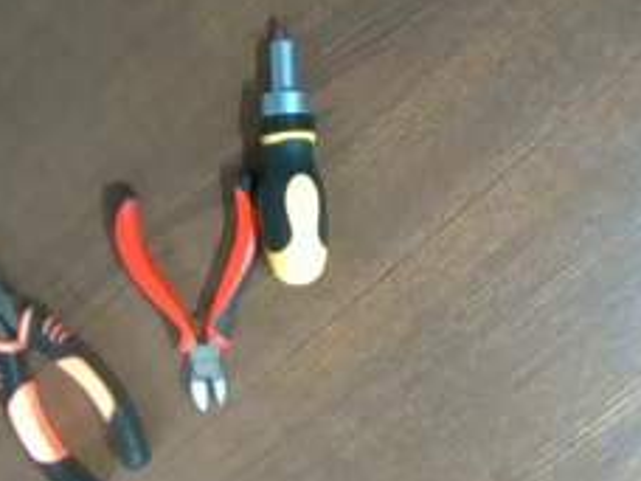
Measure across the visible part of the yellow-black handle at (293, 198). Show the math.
True size ≈ 7.3 cm
Edges: (293, 116), (293, 282)
Size in the image = 282 - 116 = 166 px
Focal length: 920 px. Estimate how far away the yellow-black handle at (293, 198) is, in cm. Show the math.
Depth = focal length × true size / size in the image = 920 × 7.3 / 166 = 40.5 cm
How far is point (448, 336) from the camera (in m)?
0.416
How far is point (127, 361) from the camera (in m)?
0.434
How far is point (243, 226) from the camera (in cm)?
42.1
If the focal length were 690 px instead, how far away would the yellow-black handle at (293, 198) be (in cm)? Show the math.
Depth = focal length × true size / size in the image = 690 × 7.3 / 166 = 30.3 cm
